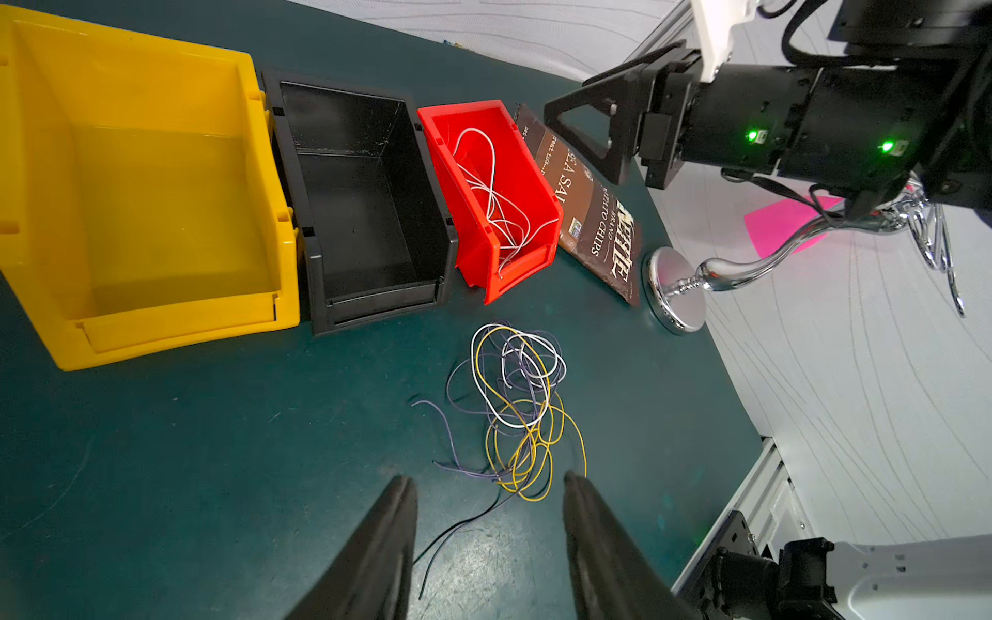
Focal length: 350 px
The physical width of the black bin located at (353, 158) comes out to 11.9cm.
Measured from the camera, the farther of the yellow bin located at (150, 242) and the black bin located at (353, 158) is the black bin.
